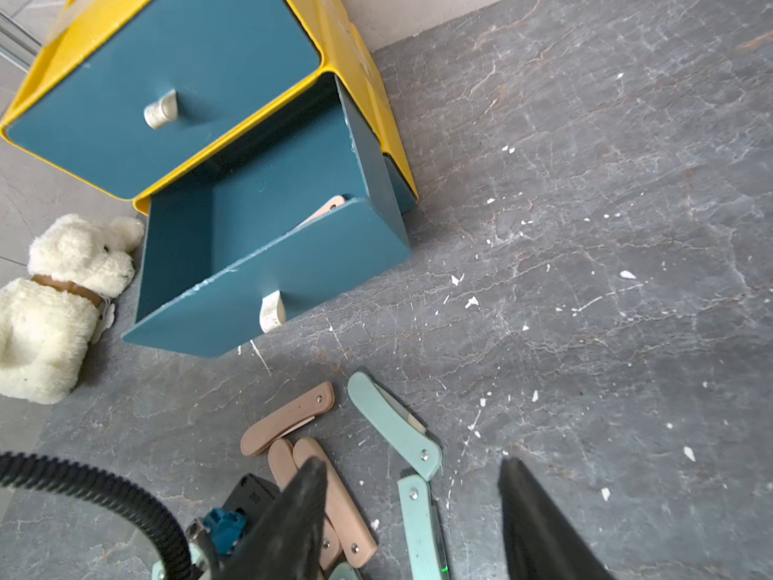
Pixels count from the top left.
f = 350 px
Looking at this frame, should the TCP go left to align with the teal knife located at x=384, y=411?
Answer:
Yep
What advance is still needed to bring the fingertips level with the teal knife located at x=384, y=411? I need it in cm.
Answer:
Roughly 13.7 cm ahead of the tips.
For a student exercise: find the displacement, in the gripper frame, from the fingertips to the drawer located at x=218, y=42. I need it in cm.
Answer:
To get to the drawer located at x=218, y=42: 11.2 cm to the left, 10.8 cm up and 16.4 cm forward.
